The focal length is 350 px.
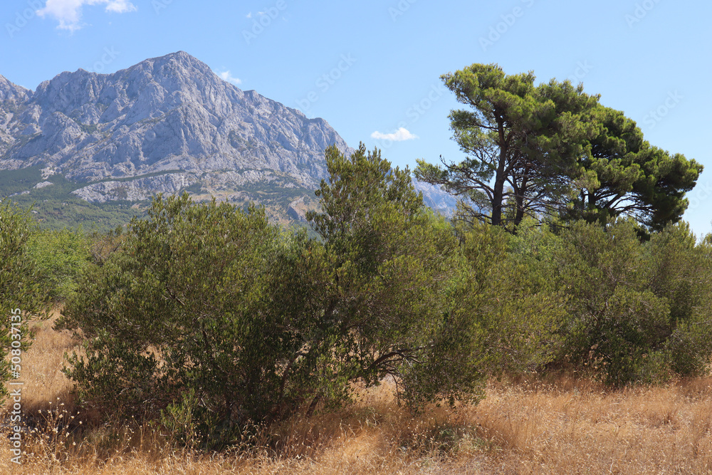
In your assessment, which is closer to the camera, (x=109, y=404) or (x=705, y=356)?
(x=109, y=404)

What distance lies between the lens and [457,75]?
22.9 metres

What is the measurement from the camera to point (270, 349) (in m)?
7.80

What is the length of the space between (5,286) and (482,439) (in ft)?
34.1

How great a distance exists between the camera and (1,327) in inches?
259

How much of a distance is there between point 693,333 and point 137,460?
1681cm

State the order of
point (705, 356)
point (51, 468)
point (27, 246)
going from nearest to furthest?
point (51, 468) → point (27, 246) → point (705, 356)

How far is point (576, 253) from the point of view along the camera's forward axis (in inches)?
564

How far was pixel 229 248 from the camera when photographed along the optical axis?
795cm

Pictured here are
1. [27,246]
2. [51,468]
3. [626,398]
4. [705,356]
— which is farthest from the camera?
[705,356]

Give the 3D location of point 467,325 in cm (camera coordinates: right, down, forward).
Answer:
(262, 206, 832)

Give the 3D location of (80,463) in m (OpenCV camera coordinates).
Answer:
(-5.08, 4.17, 6.53)

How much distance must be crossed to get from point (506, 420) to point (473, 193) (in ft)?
63.7

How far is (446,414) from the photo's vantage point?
947 centimetres

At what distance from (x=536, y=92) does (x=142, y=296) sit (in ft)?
85.7

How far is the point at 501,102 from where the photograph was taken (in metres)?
21.6

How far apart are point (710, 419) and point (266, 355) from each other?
11.3 meters

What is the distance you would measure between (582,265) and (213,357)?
13.3m

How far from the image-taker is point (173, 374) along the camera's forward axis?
25.3ft

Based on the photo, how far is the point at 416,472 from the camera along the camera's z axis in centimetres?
689

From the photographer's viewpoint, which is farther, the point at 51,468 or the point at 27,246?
the point at 27,246

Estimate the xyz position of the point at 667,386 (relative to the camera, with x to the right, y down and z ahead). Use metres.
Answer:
(10.43, 4.98, 11.84)

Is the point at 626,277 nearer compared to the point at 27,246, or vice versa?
the point at 27,246
